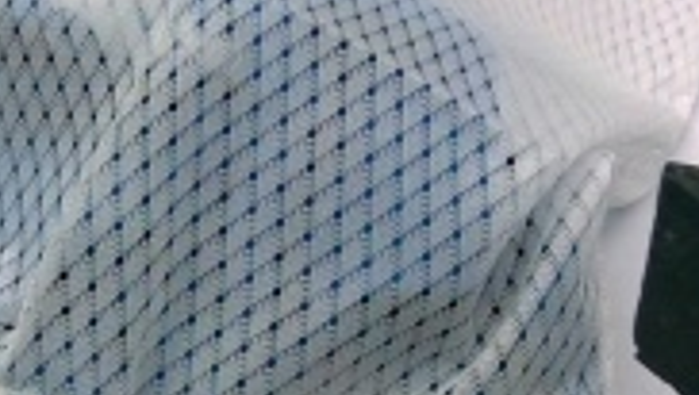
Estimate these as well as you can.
Q1. The spot at (x=685, y=109) farther than the spot at (x=382, y=193) by?
Options: 4.5 inches | 9.6 inches
A1. 4.5 inches

Q2. What's the depth of the spot at (x=508, y=162) in this frame?
Options: 6.9 inches | 13.4 inches | 26.0 inches
A2. 6.9 inches

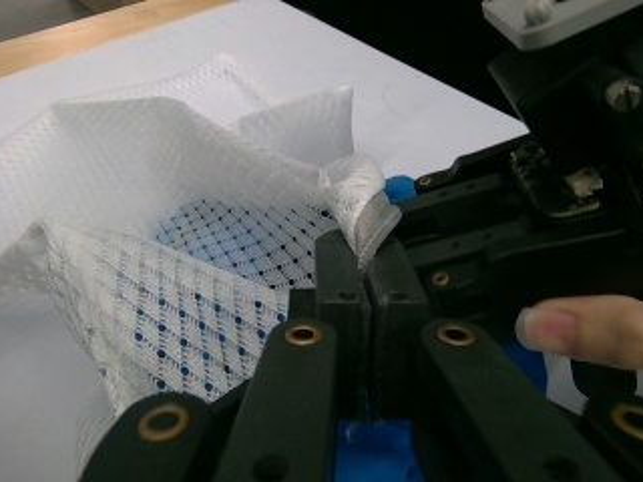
Q3. The spot at (x=105, y=362) farther than the spot at (x=539, y=302) by?
Options: 1.2 inches | 2.1 inches
A3. 1.2 inches

Q4. What's the depth of the spot at (x=350, y=246) in this frame?
Options: 6.0 inches | 8.8 inches | 13.1 inches | 4.0 inches
A4. 4.0 inches

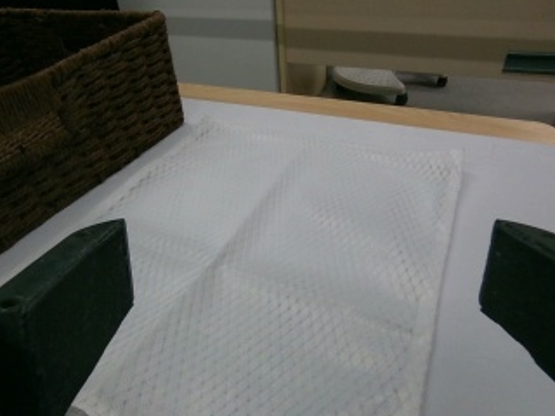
Q5. What's the depth of the spot at (x=25, y=290) in this frame?
Options: 1.4 inches | 2.4 inches
A5. 2.4 inches

